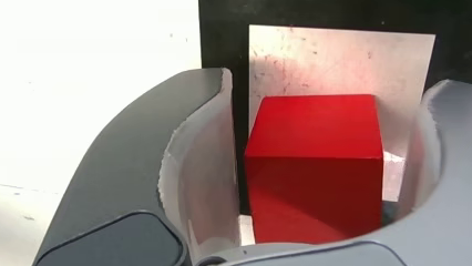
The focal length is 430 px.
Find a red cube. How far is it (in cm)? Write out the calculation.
Location: (314, 166)
Opposite edges: (246, 170), (383, 167)
Size in the image = sqrt((383 - 246)^2 + (170 - 167)^2) = 137 px
Real size ≈ 3.9 cm
Depth = focal length * real size / size in the image = 430 * 3.9 / 137 = 12.2 cm
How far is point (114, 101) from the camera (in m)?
0.181
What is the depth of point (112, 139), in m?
0.093
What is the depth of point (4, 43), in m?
0.179
